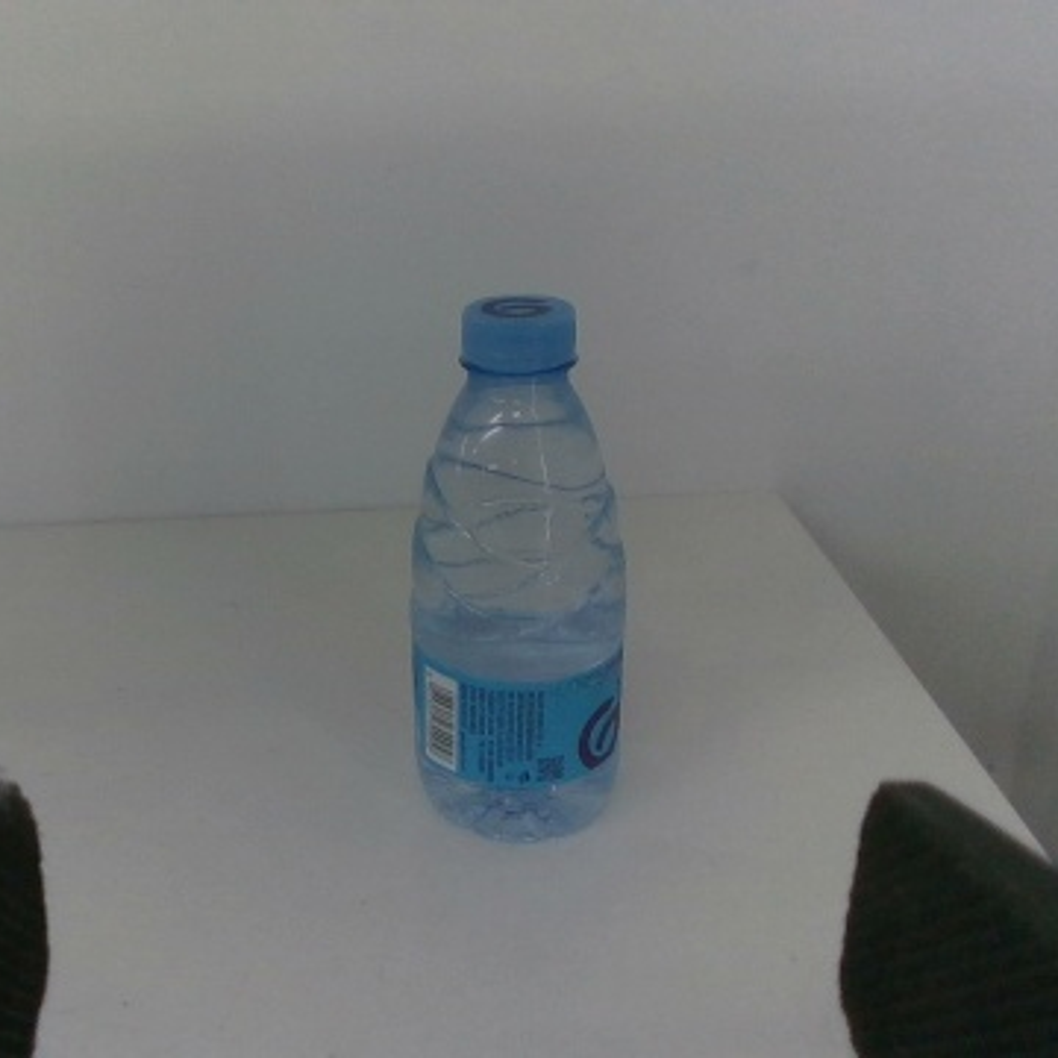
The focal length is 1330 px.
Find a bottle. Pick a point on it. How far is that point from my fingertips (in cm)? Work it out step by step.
Where the fingertips would meet: at (449, 882), depth ≈ 11.9 cm
Bottle: at (515, 603), depth ≈ 39.0 cm
Forward = object depth - fingertip depth = 39.0 - 11.9 = 27.1 cm
Right of the fingertips ≈ 3.5 cm
Down from the fingertips ≈ -0.9 cm
Total distance = sqrt(forward^2 + right^2 + down^2) = sqrt(27.1^2 + 3.5^2 + (-0.9)^2) = 27.3 cm
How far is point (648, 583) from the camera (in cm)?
58.0
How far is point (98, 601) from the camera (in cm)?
58.2
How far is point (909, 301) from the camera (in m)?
0.62
